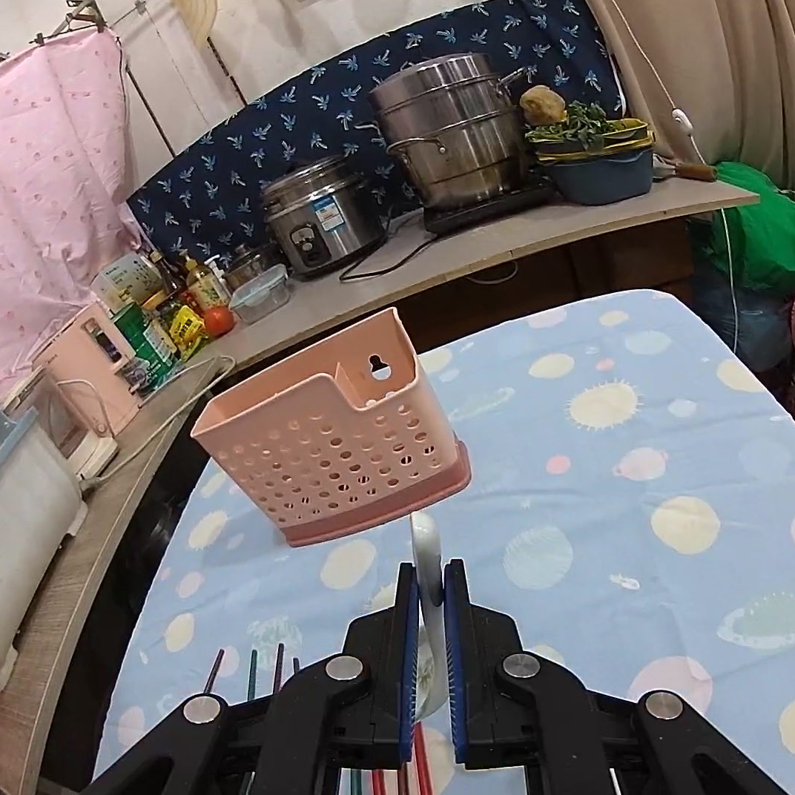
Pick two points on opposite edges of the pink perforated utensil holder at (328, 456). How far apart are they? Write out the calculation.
Actual span ≈ 16.1 cm
Opposite edges: (287, 358), (372, 526)
Span in pixels = √((372 - 287)² + (526 - 358)²) = 188 px
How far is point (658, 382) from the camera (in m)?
0.376
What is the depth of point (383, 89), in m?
0.688
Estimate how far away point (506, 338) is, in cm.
53.5
